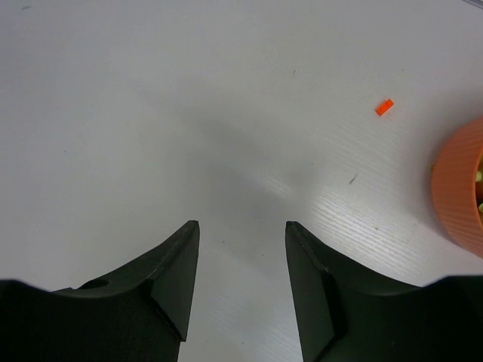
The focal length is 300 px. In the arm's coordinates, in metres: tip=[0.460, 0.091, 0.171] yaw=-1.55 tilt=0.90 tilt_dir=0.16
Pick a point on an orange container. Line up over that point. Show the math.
Orange container: at (453, 185)
Spot straight below the gripper: (271, 208)
Offset right in the picture ≈ 0.156 m
Offset up in the picture ≈ 0.023 m
Picture right, in the arm's axes = (cos(yaw), sin(yaw)) = (cos(-1.55), sin(-1.55)) = (0.021, -1.000)
Picture up, in the arm's axes = (-sin(yaw), cos(yaw)) = (1.000, 0.021)
Move = offset right × picture right + offset up × picture up = 0.156 × (0.021, -1.000) + 0.023 × (1.000, 0.021) = (0.026, -0.156) m
Target = tip + move = (0.460, 0.091) + (0.026, -0.156) = (0.486, -0.065) m
Distance to move = √(0.026² + (-0.156)²) = 0.158 m
Lined up before the move (within 0.02 m)? 0.158 ≥ 0.02, so no
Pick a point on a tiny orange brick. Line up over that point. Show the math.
Tiny orange brick: at (385, 107)
Spot straight below the gripper: (271, 208)
Offset right in the picture ≈ 0.119 m
Offset up in the picture ≈ 0.106 m
Picture right, in the arm's axes = (cos(yaw), sin(yaw)) = (cos(-1.55), sin(-1.55)) = (0.021, -1.000)
Picture up, in the arm's axes = (-sin(yaw), cos(yaw)) = (1.000, 0.021)
Move = offset right × picture right + offset up × picture up = 0.119 × (0.021, -1.000) + 0.106 × (1.000, 0.021) = (0.108, -0.117) m
Target = tip + move = (0.460, 0.091) + (0.108, -0.117) = (0.568, -0.026) m
Distance to move = √(0.108² + (-0.117)²) = 0.159 m
Lined up before the move (within 0.02 m)? 0.159 ≥ 0.02, so no
